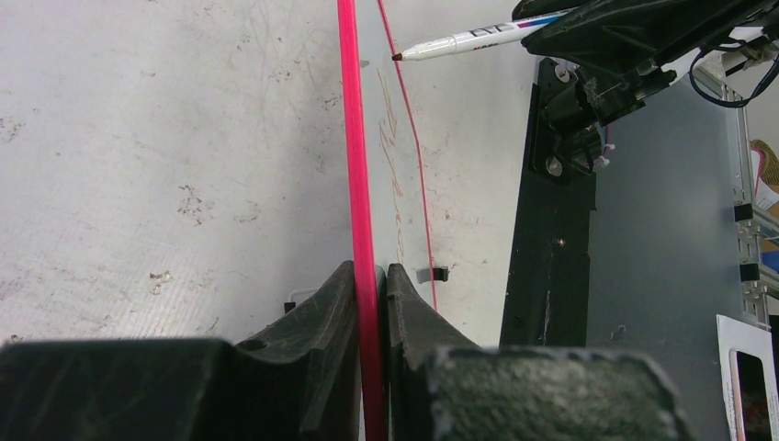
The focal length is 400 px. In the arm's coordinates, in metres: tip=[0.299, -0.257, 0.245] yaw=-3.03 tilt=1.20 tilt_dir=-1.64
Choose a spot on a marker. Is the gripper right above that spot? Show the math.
Marker: at (507, 32)
Where the gripper would land: (271, 308)
Error right in the picture ≈ 0.073 m
Error up in the picture ≈ 0.133 m
Picture right, in the arm's axes = (cos(yaw), sin(yaw)) = (cos(-3.03), sin(-3.03)) = (-0.994, -0.111)
Picture up, in the arm's axes = (-sin(yaw), cos(yaw)) = (0.111, -0.994)
Move = error right × picture right + error up × picture up = 0.073 × (-0.994, -0.111) + 0.133 × (0.111, -0.994) = (-0.058, -0.140) m
New position = tip + move = (0.299, -0.257) + (-0.058, -0.140) = (0.241, -0.397) m
Distance to move = √((-0.058)² + (-0.140)²) = 0.152 m
Lined up (within 0.02 m)? 0.152 ≥ 0.02, so no
